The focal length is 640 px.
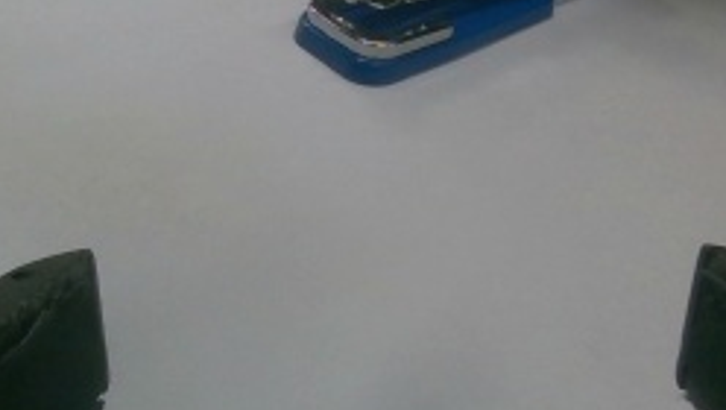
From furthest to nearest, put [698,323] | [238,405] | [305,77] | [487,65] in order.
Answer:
[487,65], [305,77], [238,405], [698,323]

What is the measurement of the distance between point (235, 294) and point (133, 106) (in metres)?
0.10

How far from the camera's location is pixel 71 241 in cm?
18.3

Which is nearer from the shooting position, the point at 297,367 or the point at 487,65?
the point at 297,367

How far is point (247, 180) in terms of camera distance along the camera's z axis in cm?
21.4

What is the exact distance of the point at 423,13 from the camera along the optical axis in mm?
283

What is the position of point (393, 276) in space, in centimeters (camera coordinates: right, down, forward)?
(0.9, 2.2, 19.1)

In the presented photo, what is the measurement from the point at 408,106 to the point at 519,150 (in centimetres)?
4.7

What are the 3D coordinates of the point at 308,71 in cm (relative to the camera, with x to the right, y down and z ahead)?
(-2.3, -5.6, 26.9)

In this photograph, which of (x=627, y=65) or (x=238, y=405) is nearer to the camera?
(x=238, y=405)

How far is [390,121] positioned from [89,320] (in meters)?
0.18

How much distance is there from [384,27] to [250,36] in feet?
0.20

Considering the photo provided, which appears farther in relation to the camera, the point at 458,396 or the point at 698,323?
the point at 458,396

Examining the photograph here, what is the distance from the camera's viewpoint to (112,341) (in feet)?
0.53

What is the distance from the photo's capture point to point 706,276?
0.288ft

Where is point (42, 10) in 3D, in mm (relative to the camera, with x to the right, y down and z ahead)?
(-145, -88, 281)

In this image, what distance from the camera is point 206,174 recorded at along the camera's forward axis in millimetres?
214

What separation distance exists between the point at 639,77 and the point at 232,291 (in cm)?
21.9

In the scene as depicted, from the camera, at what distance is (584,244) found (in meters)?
0.21

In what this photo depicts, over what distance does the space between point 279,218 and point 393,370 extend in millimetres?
64

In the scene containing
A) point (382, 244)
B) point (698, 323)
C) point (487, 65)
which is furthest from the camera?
point (487, 65)

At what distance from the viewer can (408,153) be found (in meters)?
0.24

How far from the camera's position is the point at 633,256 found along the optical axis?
211 mm
